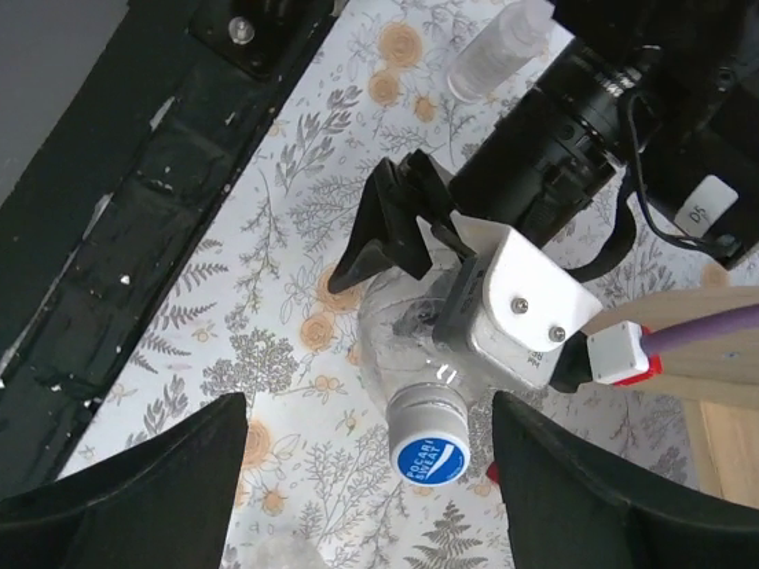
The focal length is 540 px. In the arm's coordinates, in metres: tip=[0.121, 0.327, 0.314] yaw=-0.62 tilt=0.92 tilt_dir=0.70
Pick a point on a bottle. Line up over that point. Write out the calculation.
Bottle: pixel (514, 37)
Going straight down, the gripper lands at: (258, 363)
Gap right in the image ~ 0.166 m
Gap up in the image ~ 0.233 m
Image right, in the arm's axes = (cos(yaw), sin(yaw)) = (cos(-0.62), sin(-0.62)) = (0.814, -0.581)
Image up, in the arm's axes = (-sin(yaw), cos(yaw)) = (0.581, 0.814)
Move = gap right * image right + gap up * image up = 0.166 * (0.814, -0.581) + 0.233 * (0.581, 0.814) = (0.270, 0.093) m
Target = tip + move = (0.121, 0.327) + (0.270, 0.093) = (0.391, 0.420) m
Distance to move = sqrt(0.270**2 + 0.093**2) = 0.286 m
Lined up to begin with (within 0.02 m)? 0.286 >= 0.02, so no
